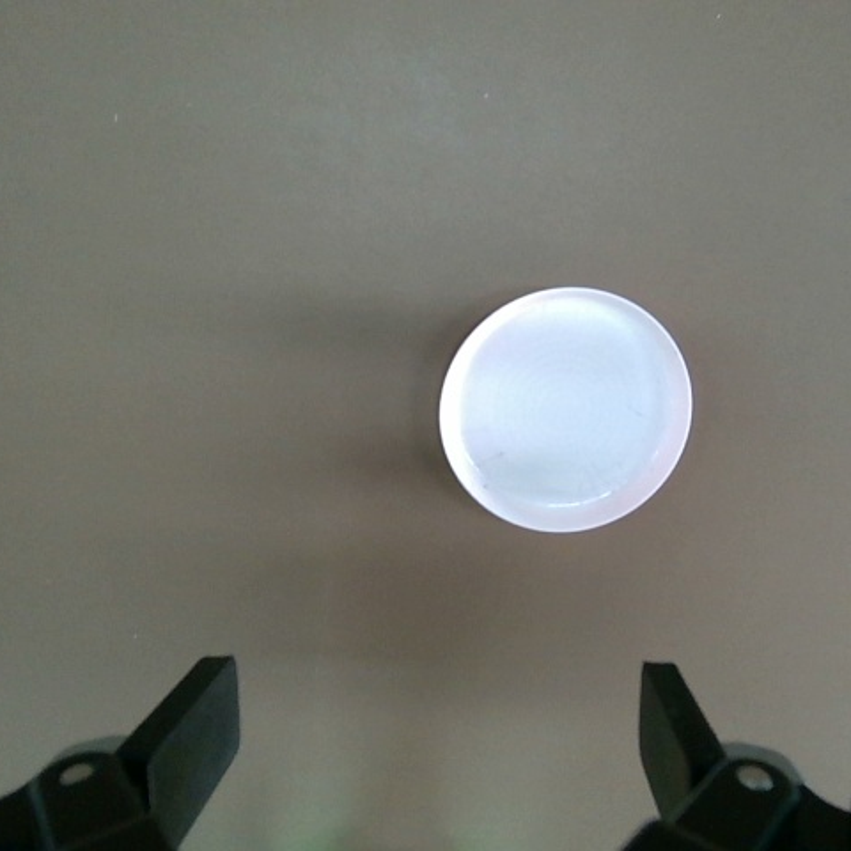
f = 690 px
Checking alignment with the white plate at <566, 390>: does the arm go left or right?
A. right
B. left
A. right
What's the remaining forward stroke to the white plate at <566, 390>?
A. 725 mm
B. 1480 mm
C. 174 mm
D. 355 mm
D. 355 mm
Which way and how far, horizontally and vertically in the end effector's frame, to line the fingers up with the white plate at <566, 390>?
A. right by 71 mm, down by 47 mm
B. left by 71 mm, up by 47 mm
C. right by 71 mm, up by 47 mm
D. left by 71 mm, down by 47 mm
C. right by 71 mm, up by 47 mm
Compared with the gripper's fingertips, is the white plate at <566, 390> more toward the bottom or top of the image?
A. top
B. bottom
A. top
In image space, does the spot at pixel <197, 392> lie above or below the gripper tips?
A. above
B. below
A. above
